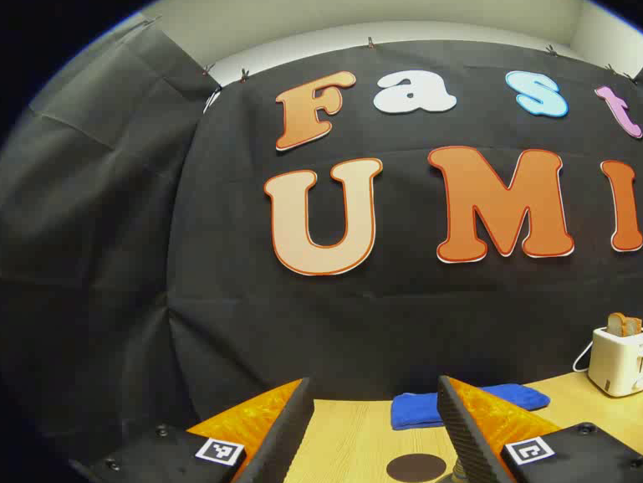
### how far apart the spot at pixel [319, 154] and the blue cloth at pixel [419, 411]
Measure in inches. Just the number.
28.7

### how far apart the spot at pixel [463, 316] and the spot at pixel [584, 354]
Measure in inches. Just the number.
16.0

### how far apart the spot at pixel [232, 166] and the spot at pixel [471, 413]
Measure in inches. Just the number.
31.9

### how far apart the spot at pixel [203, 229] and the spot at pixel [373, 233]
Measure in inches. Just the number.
18.2

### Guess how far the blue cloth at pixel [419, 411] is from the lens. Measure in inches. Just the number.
16.7

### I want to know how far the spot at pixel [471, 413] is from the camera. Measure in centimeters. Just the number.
7.7

